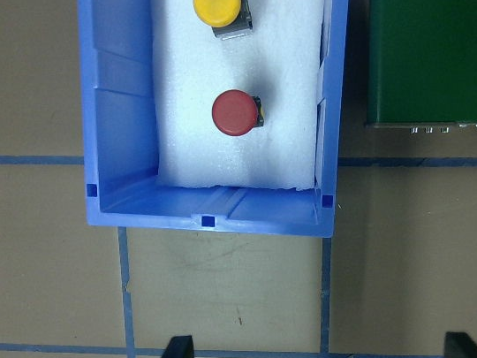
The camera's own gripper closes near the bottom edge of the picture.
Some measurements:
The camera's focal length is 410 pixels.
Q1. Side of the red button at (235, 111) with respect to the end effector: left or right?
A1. Left

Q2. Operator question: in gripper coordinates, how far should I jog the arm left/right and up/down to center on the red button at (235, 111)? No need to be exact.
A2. Left: 5 centimeters, up: 11 centimeters

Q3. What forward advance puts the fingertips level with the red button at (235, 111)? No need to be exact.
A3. Approximately 19 centimeters

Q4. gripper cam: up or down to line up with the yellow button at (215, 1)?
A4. Up

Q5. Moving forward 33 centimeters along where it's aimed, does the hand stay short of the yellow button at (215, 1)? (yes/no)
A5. No

